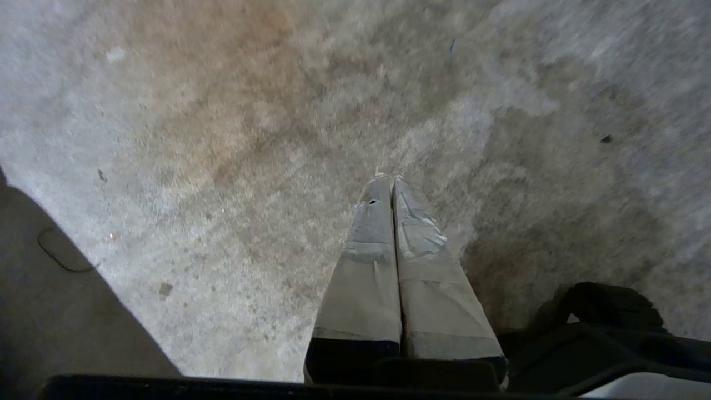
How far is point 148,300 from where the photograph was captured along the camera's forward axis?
1.790 ft

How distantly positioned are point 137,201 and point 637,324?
2.193ft

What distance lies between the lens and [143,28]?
1.570ft

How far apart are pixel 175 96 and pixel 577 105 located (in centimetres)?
54.9

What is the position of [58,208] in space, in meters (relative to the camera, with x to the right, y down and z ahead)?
(-0.443, 0.003, 0.531)

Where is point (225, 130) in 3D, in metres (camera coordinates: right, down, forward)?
(-0.181, -0.105, 0.497)

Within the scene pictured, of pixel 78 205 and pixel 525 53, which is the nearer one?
pixel 525 53

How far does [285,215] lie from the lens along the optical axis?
0.515m

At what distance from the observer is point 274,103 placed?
19.29 inches

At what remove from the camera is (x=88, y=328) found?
0.561 metres

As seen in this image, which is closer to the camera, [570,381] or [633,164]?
[570,381]

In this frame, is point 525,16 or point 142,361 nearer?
point 525,16

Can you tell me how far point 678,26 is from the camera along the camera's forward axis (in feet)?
1.515

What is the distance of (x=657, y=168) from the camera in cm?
49.2

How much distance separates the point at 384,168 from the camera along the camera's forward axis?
501 millimetres

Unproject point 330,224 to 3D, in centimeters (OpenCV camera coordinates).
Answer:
(-3.6, 2.6, 51.6)

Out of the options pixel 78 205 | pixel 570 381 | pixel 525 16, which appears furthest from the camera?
pixel 78 205

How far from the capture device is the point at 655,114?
18.92 inches

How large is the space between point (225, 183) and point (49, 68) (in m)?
0.287

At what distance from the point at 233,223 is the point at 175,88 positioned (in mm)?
202

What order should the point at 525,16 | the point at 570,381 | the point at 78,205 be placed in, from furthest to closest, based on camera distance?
1. the point at 78,205
2. the point at 525,16
3. the point at 570,381

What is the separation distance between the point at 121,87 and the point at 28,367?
1.568 ft

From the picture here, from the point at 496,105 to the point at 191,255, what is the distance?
0.483 metres
